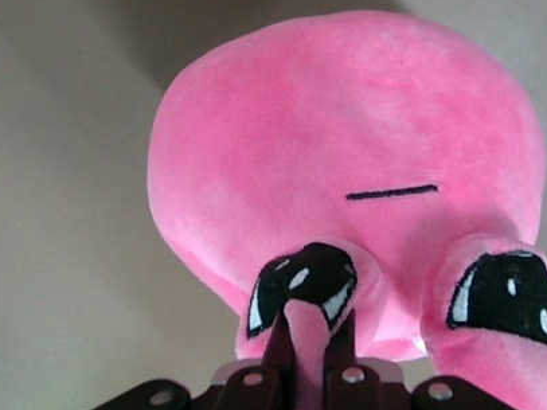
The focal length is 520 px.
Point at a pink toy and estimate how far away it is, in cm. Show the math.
Location: (348, 160)
Edges: (184, 262), (539, 201)
Apparent size = sqrt((539 - 184)^2 + (262 - 201)^2) = 360 px
Actual size ≈ 15.8 cm
Depth = focal length * actual size / apparent size = 520 * 15.8 / 360 = 22.8 cm
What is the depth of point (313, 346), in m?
0.13
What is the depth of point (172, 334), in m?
0.49
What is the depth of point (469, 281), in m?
0.16
